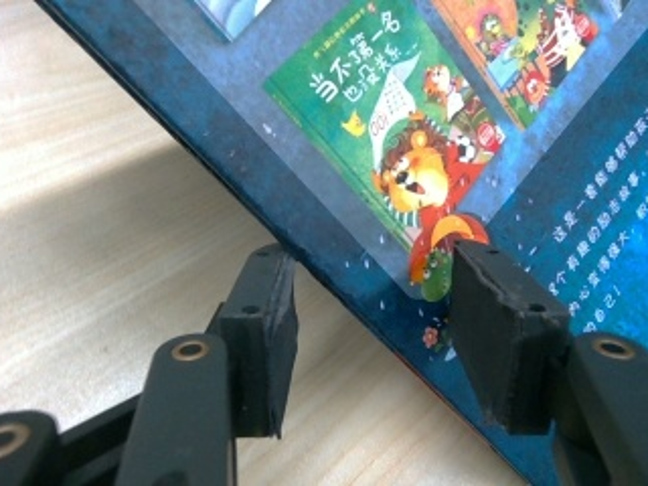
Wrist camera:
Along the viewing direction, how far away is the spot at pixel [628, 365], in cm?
5.9cm from the camera.

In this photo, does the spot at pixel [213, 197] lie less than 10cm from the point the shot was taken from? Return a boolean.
False

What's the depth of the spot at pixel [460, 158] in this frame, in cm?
That's 10.5cm.

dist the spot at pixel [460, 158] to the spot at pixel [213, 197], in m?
Around 0.099m, point to point.

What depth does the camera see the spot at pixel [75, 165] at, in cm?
16.2cm from the camera.

